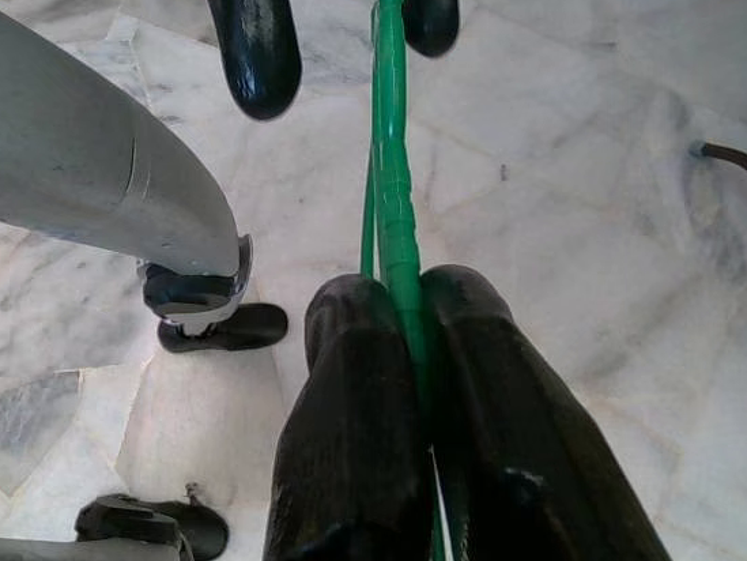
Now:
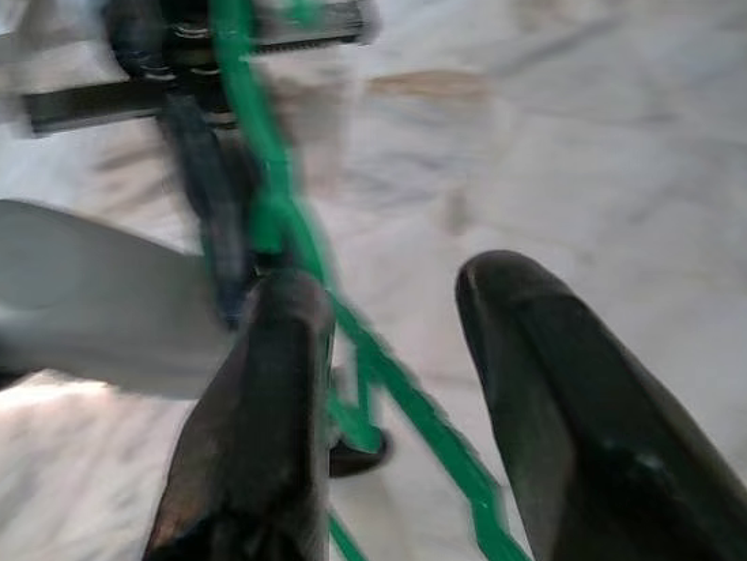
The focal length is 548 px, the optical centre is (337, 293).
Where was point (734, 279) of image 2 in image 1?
[627, 215]
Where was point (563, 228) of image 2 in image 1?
[490, 137]
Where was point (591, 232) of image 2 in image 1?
[514, 146]
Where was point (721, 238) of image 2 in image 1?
[626, 175]
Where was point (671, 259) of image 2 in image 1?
[579, 186]
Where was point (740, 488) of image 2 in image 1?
on the gripper
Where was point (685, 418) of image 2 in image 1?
on the gripper
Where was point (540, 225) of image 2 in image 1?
[468, 130]
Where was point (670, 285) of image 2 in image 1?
[572, 211]
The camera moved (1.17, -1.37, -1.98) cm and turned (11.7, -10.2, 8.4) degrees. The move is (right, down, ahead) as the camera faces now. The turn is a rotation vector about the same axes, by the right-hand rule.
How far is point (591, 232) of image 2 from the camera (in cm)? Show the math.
Match in image 1: (514, 146)
Lens distortion: small
Without the rotation = (514, 146) rotated by (-11.7, 10.2, -8.4) degrees = (603, 223)
Shift in x = 603 − 591 = 12 px
Pixels from centre = 603 − 337 = 266 px
Depth = (focal length × move right − pixels from centre × move ahead) ÷ shift = (548 × 1.17 − 266 × (-1.98)) ÷ 12 = (641.16 − (-526.68)) ÷ 12 = 1167.84 ÷ 12 = 97.3 cm
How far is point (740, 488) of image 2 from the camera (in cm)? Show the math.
Match in image 1: it moves with the camera, so can't triangulate
Depth ≈ 6.5 cm
